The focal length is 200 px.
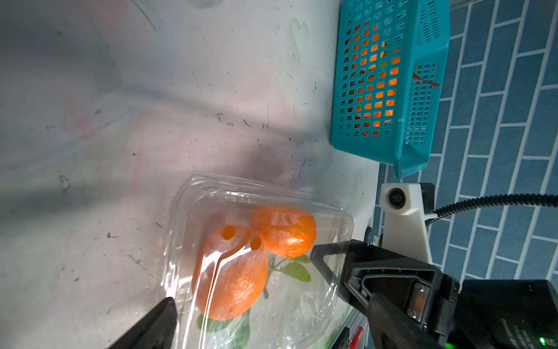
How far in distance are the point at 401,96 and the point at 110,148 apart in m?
0.275

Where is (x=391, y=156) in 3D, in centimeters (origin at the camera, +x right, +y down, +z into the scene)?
(14.6, -3.3, 24.0)

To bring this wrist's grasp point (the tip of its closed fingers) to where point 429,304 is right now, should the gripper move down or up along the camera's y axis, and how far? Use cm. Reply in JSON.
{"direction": "down", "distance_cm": 3.9}

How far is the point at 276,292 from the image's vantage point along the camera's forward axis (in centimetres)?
25.7

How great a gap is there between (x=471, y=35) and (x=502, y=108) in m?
0.174

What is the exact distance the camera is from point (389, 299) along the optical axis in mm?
171

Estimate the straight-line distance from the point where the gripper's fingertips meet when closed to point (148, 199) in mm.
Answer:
106

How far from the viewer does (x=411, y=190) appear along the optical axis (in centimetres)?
17.9

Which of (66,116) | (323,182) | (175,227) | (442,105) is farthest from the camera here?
(442,105)

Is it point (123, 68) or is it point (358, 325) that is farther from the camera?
point (358, 325)

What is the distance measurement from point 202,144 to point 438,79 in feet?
1.799

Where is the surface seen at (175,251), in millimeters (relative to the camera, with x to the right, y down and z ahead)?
(-78, 49, 156)

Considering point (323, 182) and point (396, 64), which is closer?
point (396, 64)

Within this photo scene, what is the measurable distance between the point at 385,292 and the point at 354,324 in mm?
510

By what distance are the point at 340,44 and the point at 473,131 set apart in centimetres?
44.0

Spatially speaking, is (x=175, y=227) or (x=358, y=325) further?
(x=358, y=325)

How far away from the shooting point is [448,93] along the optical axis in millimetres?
494

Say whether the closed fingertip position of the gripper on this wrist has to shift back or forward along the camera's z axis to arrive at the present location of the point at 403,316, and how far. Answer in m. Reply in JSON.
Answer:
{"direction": "back", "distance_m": 0.020}

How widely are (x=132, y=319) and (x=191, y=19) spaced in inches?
8.13

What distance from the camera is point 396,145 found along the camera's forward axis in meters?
0.232

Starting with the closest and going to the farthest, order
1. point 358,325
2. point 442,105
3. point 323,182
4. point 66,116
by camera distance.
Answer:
point 66,116 → point 323,182 → point 442,105 → point 358,325

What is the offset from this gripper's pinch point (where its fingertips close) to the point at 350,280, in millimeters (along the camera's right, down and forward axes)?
(75, 36, 94)

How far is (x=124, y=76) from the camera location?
0.386 ft

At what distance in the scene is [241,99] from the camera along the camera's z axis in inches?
7.10

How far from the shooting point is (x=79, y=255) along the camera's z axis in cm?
11.5

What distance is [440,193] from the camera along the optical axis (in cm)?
52.9

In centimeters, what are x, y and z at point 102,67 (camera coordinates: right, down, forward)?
(-9.6, -6.3, 11.0)
